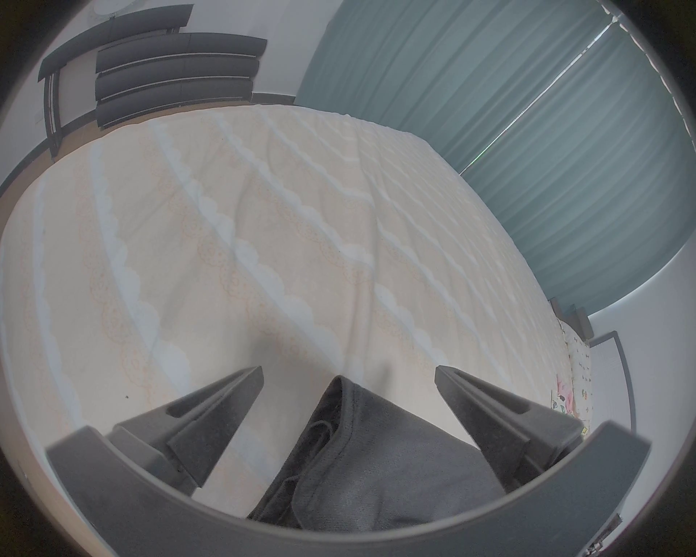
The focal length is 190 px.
Along the viewing direction, how far away is the spot at pixel 317,377? Give it in inches. A rough figure will do. Just the number.
Answer:
4
Which of these two is further from the camera: the spot at pixel 468,225, the spot at pixel 480,201?
Answer:
spot at pixel 480,201
Does the spot at pixel 276,256 fall at a range of less than 3 inches from the camera? Reply YES or NO.
Answer:
NO.
Camera distance of the spot at pixel 293,252? Give it in inches. A rough figure will do. Just the number.
Answer:
6
